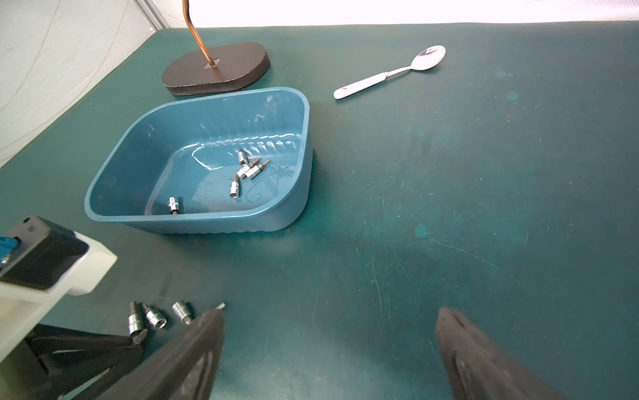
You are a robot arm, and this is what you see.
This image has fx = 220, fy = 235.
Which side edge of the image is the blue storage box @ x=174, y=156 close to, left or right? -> Left
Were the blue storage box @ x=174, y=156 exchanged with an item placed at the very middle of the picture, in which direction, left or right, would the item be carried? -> Left
